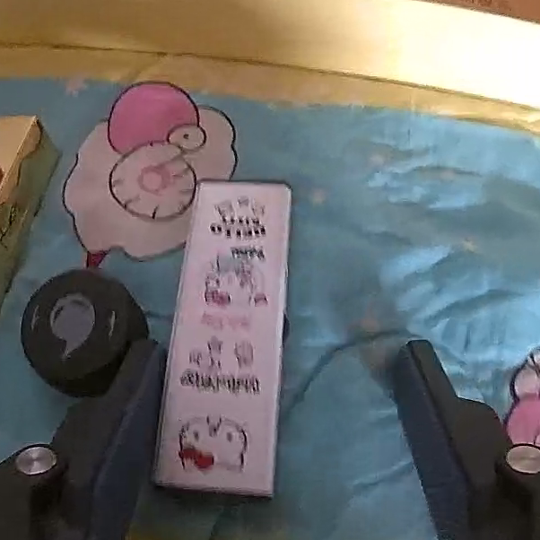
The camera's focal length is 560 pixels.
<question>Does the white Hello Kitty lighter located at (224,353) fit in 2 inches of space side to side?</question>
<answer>Yes</answer>
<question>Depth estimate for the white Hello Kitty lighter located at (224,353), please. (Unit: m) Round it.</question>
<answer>Around 0.12 metres</answer>
